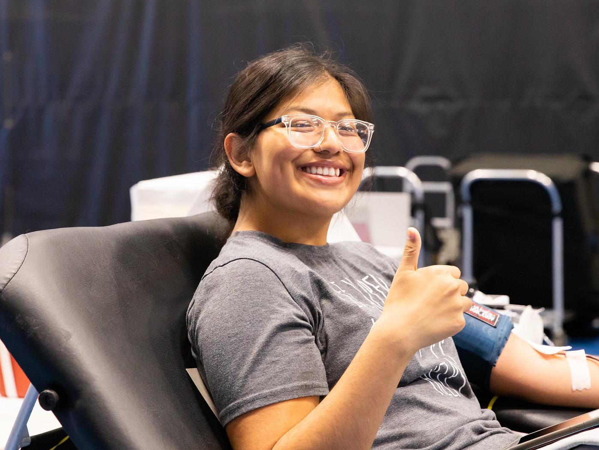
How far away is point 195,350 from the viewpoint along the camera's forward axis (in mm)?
1061

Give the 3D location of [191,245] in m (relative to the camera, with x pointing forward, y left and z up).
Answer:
(1.29, 0.19, -0.03)

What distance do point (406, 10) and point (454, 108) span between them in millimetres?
780

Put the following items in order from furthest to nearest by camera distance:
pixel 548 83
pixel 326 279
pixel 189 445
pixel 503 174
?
pixel 548 83 > pixel 503 174 > pixel 326 279 > pixel 189 445

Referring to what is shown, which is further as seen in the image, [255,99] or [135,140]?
[135,140]

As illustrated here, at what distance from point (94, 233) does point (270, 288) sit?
0.28 metres

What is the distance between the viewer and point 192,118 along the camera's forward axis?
5.73 meters

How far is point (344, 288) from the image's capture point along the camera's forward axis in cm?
117

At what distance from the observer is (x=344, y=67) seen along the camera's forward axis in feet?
4.36

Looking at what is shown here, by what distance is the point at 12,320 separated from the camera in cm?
85

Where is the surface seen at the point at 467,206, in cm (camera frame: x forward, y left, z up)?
(380, -87, 10)

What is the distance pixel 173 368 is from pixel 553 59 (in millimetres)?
4417

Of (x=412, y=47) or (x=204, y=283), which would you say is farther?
(x=412, y=47)

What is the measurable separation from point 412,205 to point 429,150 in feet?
4.63

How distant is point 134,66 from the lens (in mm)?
5837

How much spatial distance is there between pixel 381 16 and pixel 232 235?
14.3ft

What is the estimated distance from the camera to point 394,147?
5273mm

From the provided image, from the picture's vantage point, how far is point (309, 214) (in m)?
1.21

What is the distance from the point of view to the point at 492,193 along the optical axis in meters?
3.77

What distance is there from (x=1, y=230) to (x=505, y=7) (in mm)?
4347

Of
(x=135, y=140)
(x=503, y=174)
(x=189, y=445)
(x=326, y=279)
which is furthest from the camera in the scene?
(x=135, y=140)

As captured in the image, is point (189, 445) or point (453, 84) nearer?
point (189, 445)

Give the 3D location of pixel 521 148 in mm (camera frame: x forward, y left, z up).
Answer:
(4979, -1520, 523)
